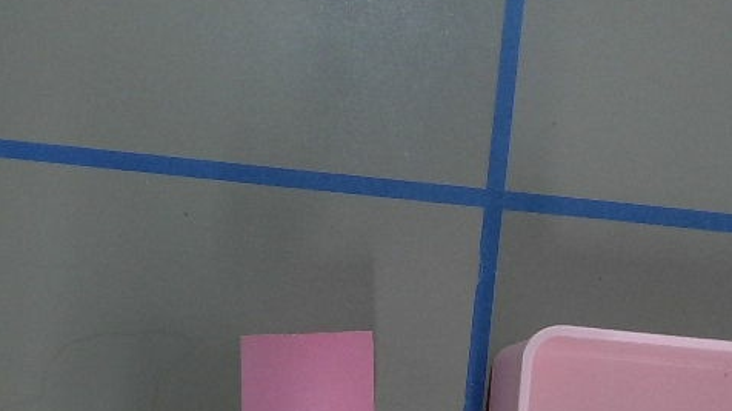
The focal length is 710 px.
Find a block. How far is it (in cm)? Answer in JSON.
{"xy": [306, 382], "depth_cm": 32.1}
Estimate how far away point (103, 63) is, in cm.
39.1
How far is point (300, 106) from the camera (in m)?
0.388
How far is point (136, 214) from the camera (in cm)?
38.7
